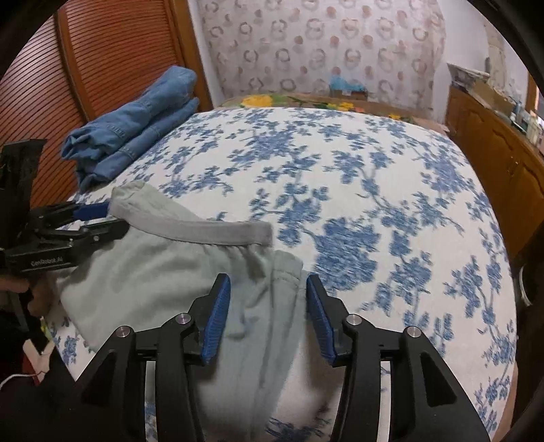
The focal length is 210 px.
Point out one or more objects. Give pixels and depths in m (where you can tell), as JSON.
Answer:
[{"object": "pants", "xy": [163, 272], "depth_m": 0.133}, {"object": "slatted wooden door", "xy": [101, 61]}, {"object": "jeans", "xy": [135, 125], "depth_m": 0.282}]

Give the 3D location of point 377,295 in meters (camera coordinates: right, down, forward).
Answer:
(0.070, 0.045, 0.114)

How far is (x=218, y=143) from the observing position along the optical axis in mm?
276

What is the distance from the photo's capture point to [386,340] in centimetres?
6.3

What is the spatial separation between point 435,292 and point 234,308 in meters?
0.14

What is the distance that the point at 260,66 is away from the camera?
63.07 inches

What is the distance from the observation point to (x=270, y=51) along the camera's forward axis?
57.07 inches

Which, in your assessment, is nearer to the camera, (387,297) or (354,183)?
(387,297)

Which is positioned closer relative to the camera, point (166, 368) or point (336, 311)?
point (166, 368)

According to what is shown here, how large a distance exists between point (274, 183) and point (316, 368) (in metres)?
0.16

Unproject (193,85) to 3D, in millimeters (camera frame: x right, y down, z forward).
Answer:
(-162, -312, 370)

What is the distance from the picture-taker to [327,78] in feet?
4.97

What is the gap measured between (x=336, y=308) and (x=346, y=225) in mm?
84

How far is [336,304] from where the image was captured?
0.284 ft

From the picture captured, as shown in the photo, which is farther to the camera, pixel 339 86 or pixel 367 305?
pixel 339 86

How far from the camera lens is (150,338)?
0.212 feet

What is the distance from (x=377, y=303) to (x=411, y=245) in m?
0.06

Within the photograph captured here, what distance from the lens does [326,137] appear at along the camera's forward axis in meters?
0.25
